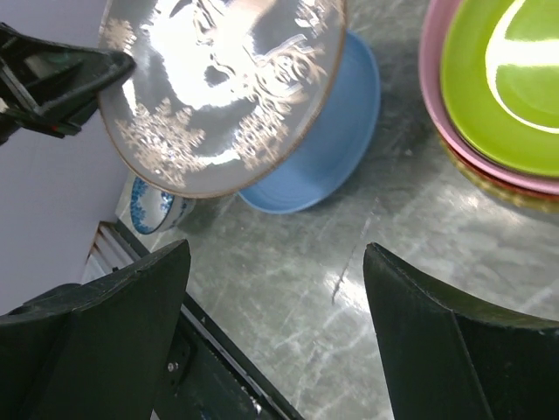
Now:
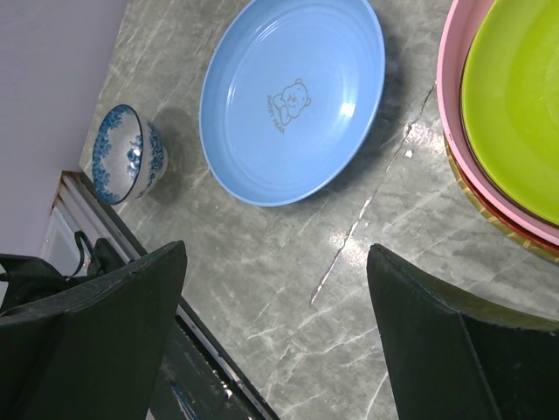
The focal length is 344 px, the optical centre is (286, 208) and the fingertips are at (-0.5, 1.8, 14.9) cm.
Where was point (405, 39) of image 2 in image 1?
[395, 65]
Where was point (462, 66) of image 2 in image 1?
[439, 56]
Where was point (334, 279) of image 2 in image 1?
[354, 273]
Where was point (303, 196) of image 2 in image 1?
[317, 200]
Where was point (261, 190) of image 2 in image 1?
[280, 203]
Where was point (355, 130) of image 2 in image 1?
[357, 141]
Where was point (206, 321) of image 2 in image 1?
[234, 338]
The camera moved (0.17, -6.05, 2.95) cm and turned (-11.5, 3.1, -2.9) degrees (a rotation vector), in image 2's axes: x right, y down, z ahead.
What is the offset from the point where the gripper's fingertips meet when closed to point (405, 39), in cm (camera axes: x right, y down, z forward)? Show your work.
In image 1: (395, 65)
Lens distortion: small
Without the rotation = (395, 65) rotated by (11.5, -3.1, 2.9) degrees = (395, -15)
Disparity in y = -15 - 39 = -54 px
Pixels from centre = -15 - 208 = -223 px
Depth = (focal length * move down - pixels from centre * move ahead) / disparity = (344 * (-6.05) - (-223) * 2.95) / (-54) = (-2081.2 - (-657.85)) / (-54) = -1423.35 / (-54) = 26.4 cm
Right of the camera = (x - centre x) * depth / focal length = (405 - 286) * 26.4 / 344 = 9.1 cm
Down from the camera = (y - centre y) * depth / focal length = (39 - 208) * 26.4 / 344 = -13.0 cm
From the fingertips = (right, down, depth) - fingertips = (9.1, -13.0, 26.4) - (-0.5, 1.8, 14.9) = (9.6, -14.8, 11.5) cm
Would closing now pinch that exact spot? no
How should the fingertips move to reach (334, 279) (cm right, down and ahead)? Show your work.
In image 1: (354, 273)
Lens distortion: small
Without the rotation = (354, 273) rotated by (11.5, -3.1, 2.9) degrees = (332, 206)
Disparity in y = 206 - 279 = -73 px
Pixels from centre = 206 - 208 = -2 px
Depth = (focal length * move down - pixels from centre * move ahead) / disparity = (344 * (-6.05) - (-2) * 2.95) / (-73) = (-2081.2 - (-5.9)) / (-73) = -2075.3 / (-73) = 28.4 cm
Right of the camera = (x - centre x) * depth / focal length = (334 - 286) * 28.4 / 344 = 4.0 cm
Down from the camera = (y - centre y) * depth / focal length = (279 - 208) * 28.4 / 344 = 5.9 cm
From the fingertips = (right, down, depth) - fingertips = (4.0, 5.9, 28.4) - (-0.5, 1.8, 14.9) = (4.5, 4.1, 13.5) cm
Would closing now pinch that exact spot? no
